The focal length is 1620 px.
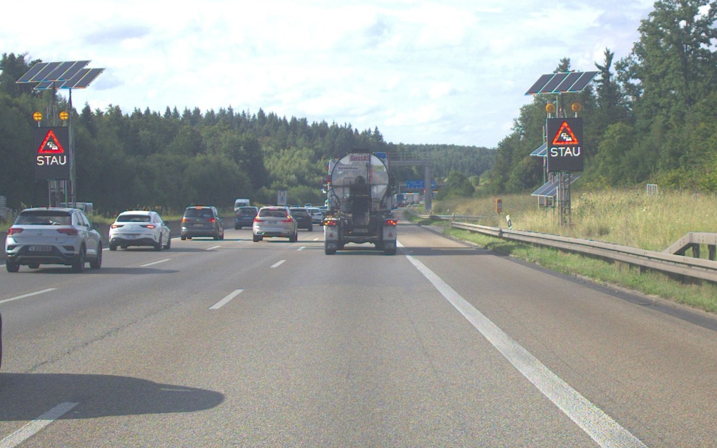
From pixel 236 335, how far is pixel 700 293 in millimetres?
9975

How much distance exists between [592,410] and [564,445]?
2194 mm

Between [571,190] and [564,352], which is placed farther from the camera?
[571,190]

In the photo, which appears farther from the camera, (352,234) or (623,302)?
(352,234)

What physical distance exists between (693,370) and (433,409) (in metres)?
4.27

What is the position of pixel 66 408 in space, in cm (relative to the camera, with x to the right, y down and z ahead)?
(-233, 147, 1293)

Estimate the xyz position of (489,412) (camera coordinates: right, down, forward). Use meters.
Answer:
(1.03, 1.47, 12.67)

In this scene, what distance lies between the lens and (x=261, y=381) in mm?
15151

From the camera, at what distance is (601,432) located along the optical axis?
11418mm

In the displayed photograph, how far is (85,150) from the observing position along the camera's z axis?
6231 centimetres

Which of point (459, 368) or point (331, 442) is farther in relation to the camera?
point (459, 368)

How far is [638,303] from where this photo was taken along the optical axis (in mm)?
27506

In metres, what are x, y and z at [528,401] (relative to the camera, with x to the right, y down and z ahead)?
(1.41, 1.47, 13.43)

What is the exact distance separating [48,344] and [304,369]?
4.16m

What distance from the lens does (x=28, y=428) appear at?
38.6ft

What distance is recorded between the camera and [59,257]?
36650 mm

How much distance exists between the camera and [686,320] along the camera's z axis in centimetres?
2386

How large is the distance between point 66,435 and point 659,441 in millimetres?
4100

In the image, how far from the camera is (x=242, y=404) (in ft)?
43.5

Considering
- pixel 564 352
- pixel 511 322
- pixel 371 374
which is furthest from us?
pixel 511 322

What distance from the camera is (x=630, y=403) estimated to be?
13069mm

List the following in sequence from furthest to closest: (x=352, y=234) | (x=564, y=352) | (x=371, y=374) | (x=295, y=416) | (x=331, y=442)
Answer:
(x=352, y=234) → (x=564, y=352) → (x=371, y=374) → (x=295, y=416) → (x=331, y=442)

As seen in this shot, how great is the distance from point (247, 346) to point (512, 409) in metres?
6.35
